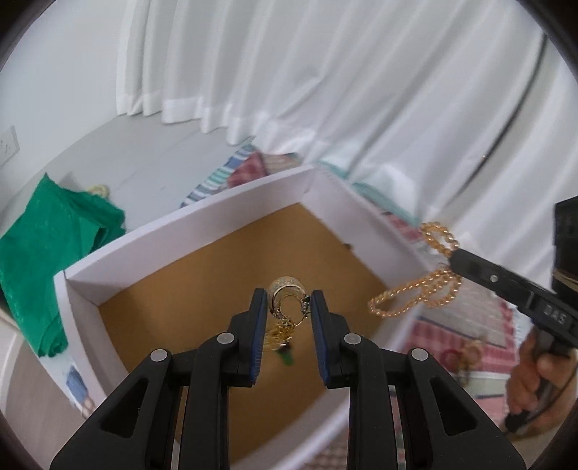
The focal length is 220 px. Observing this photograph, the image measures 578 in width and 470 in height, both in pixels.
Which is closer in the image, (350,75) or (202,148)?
(350,75)

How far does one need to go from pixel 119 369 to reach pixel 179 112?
27.00 inches

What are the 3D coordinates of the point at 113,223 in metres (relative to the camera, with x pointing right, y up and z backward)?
(-0.315, 0.028, -0.315)

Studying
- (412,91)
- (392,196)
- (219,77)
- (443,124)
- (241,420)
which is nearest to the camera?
(241,420)

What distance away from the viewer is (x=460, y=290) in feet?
1.539

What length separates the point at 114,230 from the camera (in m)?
0.302

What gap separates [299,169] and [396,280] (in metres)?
0.275

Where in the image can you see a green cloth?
(50, 253)

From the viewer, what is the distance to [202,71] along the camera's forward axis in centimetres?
46.1

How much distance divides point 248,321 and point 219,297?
237 mm

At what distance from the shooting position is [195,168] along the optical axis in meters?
0.477

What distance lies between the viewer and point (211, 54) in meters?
0.399

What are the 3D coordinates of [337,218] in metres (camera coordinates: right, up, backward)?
(0.099, 0.041, -0.432)

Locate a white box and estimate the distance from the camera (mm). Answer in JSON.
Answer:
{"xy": [202, 231], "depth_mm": 314}

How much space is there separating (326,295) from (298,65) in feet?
1.641

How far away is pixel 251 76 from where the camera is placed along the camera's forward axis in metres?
0.424

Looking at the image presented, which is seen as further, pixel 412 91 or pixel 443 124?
pixel 443 124

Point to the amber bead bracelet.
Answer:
(415,289)

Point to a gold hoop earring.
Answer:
(287, 290)

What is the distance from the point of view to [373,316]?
1.166 feet

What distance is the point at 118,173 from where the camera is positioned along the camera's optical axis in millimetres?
401
